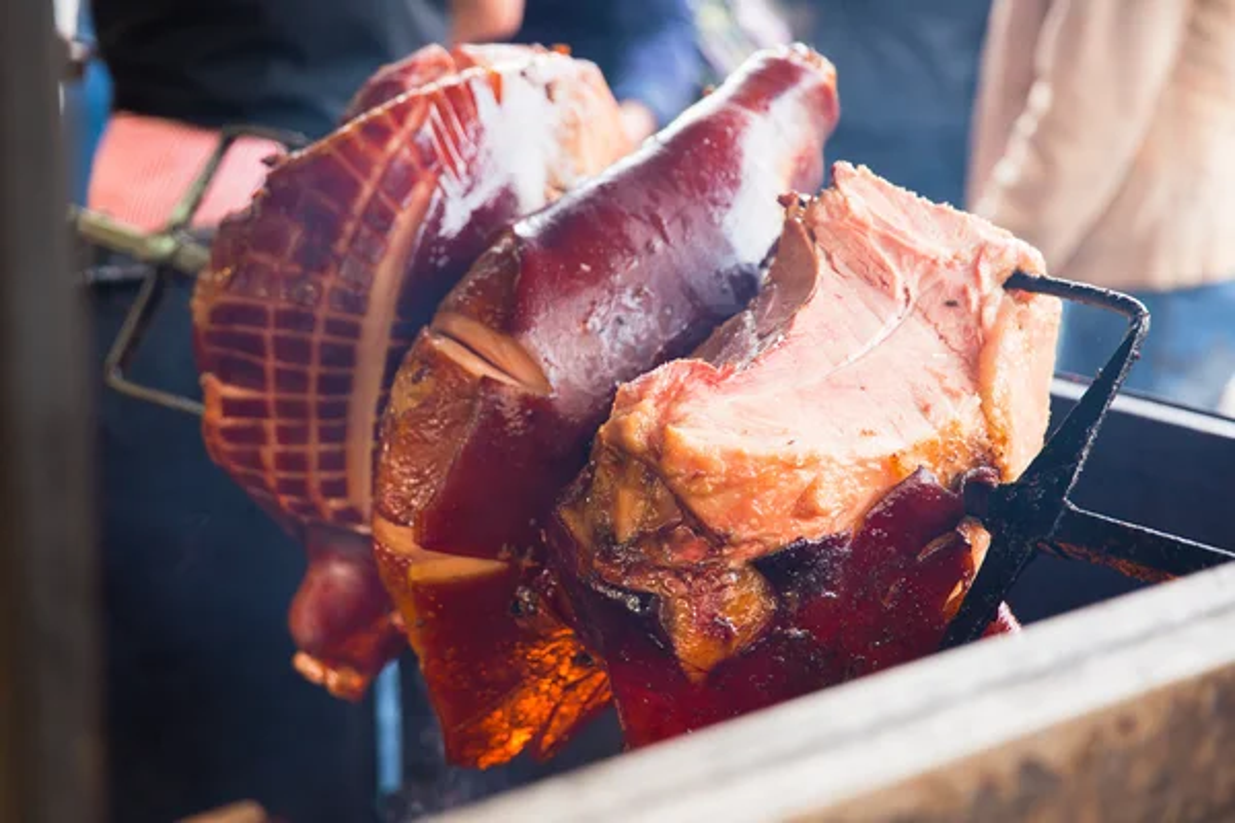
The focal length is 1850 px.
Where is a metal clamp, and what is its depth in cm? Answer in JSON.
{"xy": [159, 264], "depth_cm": 130.1}
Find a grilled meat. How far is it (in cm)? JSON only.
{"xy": [565, 381], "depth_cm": 97.1}
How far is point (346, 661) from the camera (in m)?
1.20
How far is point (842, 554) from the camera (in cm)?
87.1
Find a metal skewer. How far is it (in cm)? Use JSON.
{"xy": [1050, 490], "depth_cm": 86.4}
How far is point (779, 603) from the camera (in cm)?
88.2
